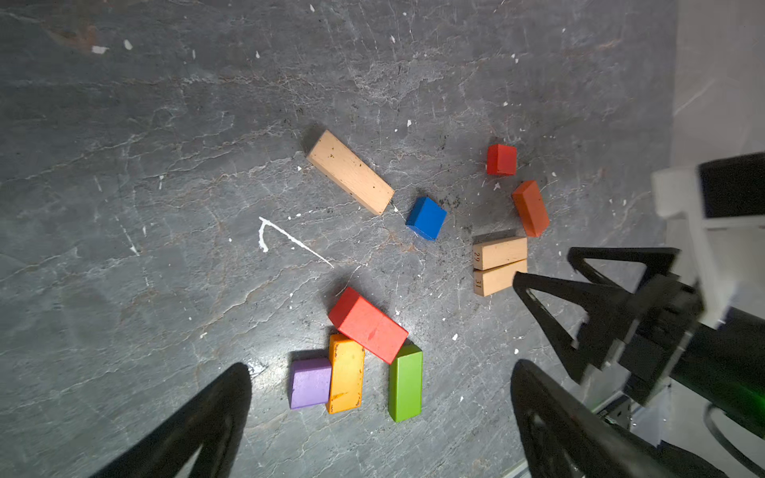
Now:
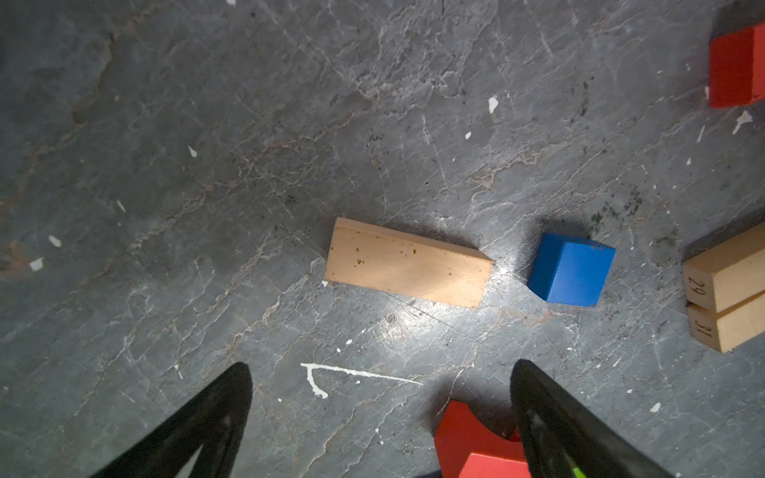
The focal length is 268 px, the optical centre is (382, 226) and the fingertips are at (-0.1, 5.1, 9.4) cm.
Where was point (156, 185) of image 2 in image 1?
[225, 57]
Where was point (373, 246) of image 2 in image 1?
[341, 151]
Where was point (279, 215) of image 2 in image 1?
[290, 115]
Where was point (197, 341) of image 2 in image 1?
[191, 165]
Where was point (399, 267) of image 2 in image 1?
[350, 169]
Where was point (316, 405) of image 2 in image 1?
[255, 255]
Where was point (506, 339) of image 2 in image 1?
[388, 254]
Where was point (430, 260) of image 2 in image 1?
[366, 174]
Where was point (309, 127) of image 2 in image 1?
[325, 82]
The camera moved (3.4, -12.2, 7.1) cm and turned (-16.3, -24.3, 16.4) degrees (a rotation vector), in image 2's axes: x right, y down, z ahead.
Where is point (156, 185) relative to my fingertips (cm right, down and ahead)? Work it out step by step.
Same point in image 1: (225, 57)
Lens distortion: small, but non-square pixels can throw off triangulation
Depth by eye ≈ 11.6 cm
Right of the camera ≈ -9.8 cm
Down from the camera ≈ -1.6 cm
Offset = (right, down, depth) - fingertips = (-9.8, -1.6, 11.6) - (-0.1, 5.1, 9.4) = (-9.7, -6.7, 2.2) cm
Would the fingertips close on that exact spot? no
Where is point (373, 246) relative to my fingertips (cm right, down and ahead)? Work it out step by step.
Same point in image 1: (341, 151)
Lens distortion: small
Corrected for the turn = (341, 151) rotated by (16.3, 24.3, -16.4) degrees = (423, 58)
Disparity in y = 58 - 246 = -188 px
Pixels from centre = 58 - 226 = -168 px
Depth = (focal length · move down - pixels from centre · move ahead) / disparity = (268 · (-12.2) - (-168) · 7.1) / (-188) = (-3269.6 - (-1192.8)) / (-188) = -2076.8 / (-188) = 11.0 cm
Right of the camera = (x - centre x) · depth / focal length = (373 - 382) · 11.0 / 268 = -0.4 cm
Down from the camera = (y - centre y) · depth / focal length = (246 - 226) · 11.0 / 268 = 0.8 cm
Offset = (right, down, depth) - fingertips = (-0.4, 0.8, 11.0) - (-0.1, 5.1, 9.4) = (-0.3, -4.3, 1.6) cm
Would the fingertips close on that exact spot? no
